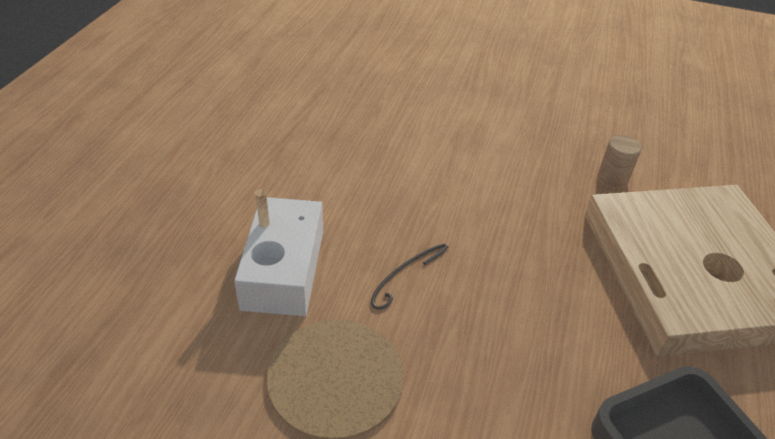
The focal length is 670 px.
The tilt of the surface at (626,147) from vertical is 90°.
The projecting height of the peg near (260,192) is 33 mm.
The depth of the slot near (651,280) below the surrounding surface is 9 mm.
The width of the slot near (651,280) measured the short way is 10 mm.
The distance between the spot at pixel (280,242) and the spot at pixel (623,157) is 312 mm.
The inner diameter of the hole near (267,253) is 25 mm.
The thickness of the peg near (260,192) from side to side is 8 mm.
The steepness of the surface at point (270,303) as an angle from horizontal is 90°.
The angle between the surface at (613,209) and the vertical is 90°.
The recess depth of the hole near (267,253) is 19 mm.
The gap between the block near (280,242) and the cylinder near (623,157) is 263 mm.
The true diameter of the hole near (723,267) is 31 mm.
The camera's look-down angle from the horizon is 44°.
